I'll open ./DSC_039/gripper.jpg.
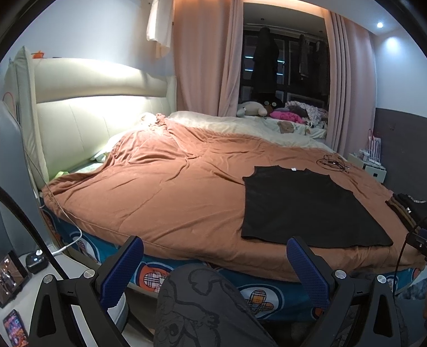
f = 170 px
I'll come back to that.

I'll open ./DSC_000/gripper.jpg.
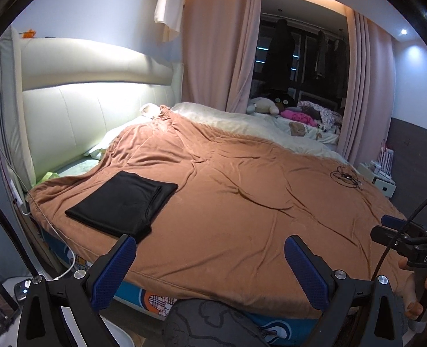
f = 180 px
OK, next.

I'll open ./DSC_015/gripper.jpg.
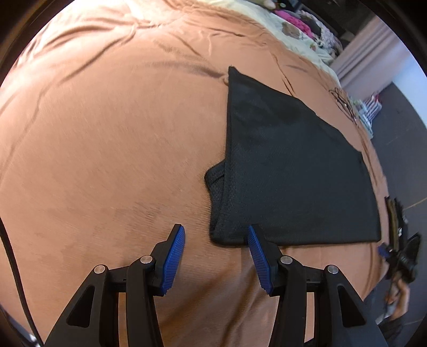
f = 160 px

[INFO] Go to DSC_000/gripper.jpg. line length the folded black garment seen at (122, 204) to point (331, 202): 0.757 metres
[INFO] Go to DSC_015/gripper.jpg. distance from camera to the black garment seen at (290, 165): 0.190 metres
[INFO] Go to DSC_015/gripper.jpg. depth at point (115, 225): 0.099 metres
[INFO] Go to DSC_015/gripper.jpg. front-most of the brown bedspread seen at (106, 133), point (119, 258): point (119, 258)
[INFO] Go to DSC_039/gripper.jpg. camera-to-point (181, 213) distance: 0.430 metres
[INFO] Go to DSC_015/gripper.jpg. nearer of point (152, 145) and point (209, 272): point (209, 272)
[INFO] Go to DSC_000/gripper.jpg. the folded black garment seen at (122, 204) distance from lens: 0.440 metres
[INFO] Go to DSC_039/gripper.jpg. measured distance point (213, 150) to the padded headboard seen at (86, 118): 0.783 metres
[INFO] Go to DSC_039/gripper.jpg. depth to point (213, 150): 1.072 metres
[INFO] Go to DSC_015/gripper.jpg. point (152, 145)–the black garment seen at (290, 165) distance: 0.161 metres
